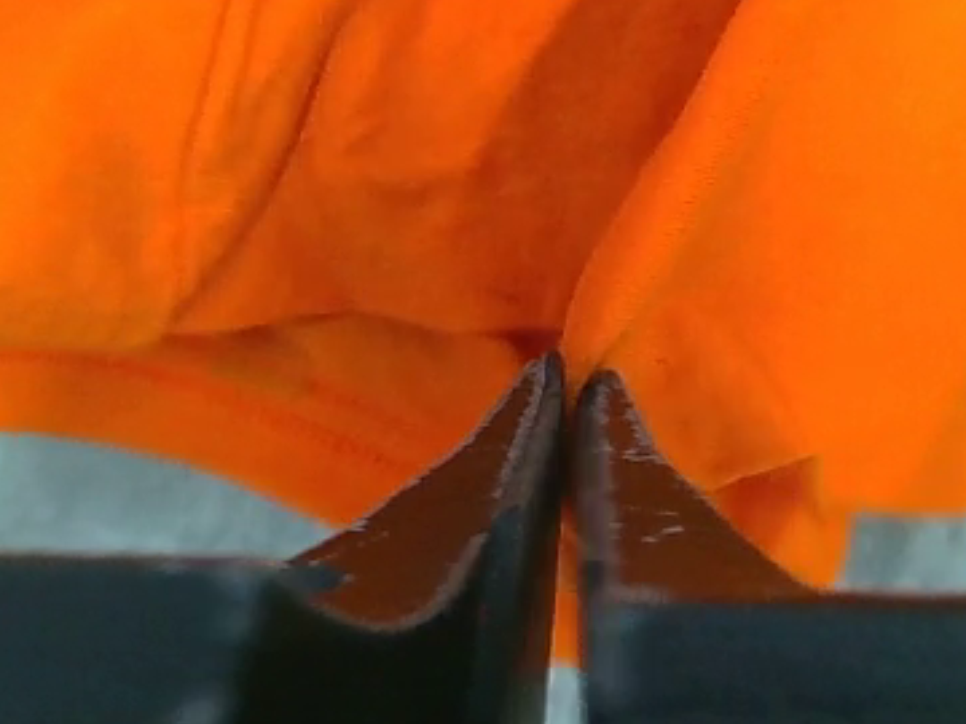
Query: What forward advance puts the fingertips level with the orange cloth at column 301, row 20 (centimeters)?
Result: 4.6
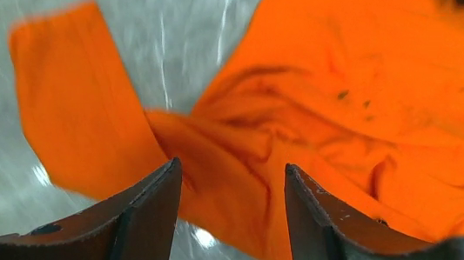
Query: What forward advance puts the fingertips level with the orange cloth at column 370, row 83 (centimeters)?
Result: 13.9
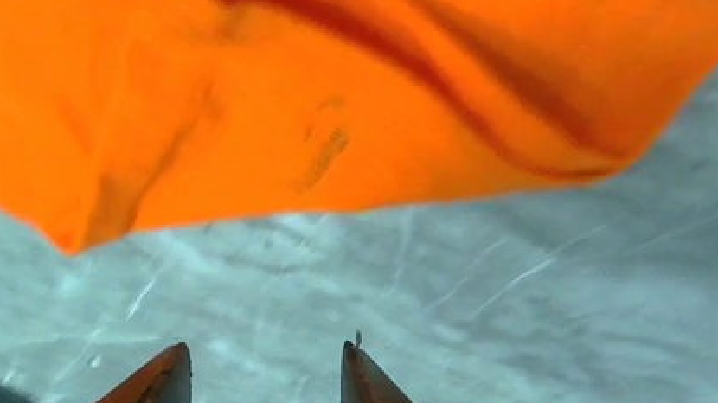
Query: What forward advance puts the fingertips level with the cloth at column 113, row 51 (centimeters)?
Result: 7.9
